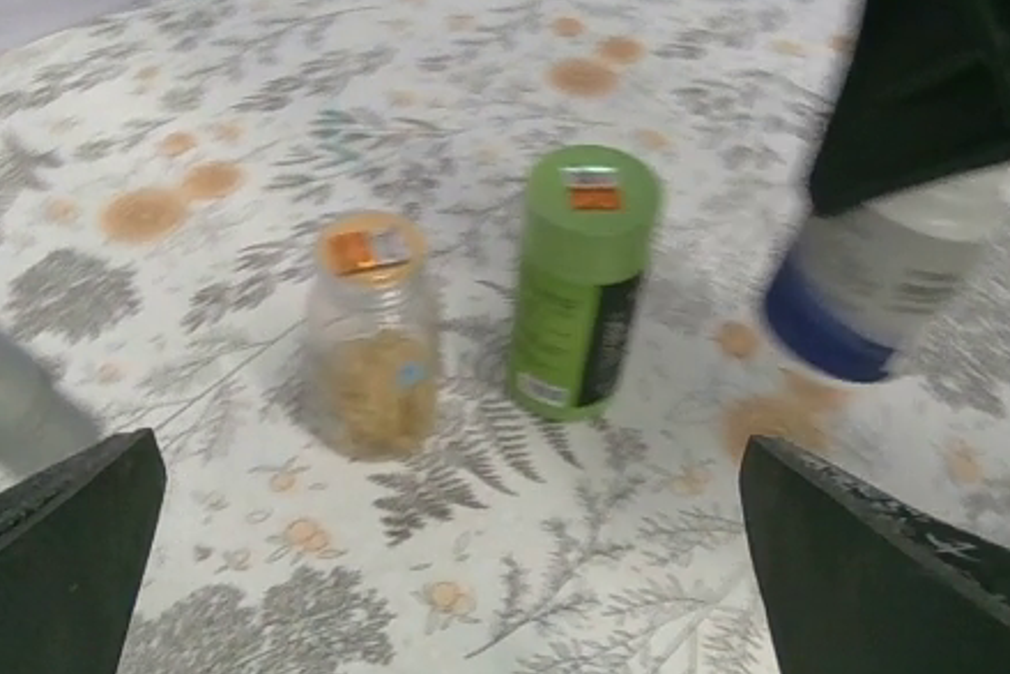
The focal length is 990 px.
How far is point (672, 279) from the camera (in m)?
0.472
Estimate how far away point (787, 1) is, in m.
0.649
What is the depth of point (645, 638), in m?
0.352
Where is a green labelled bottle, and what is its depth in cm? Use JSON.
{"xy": [594, 187], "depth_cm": 35.0}
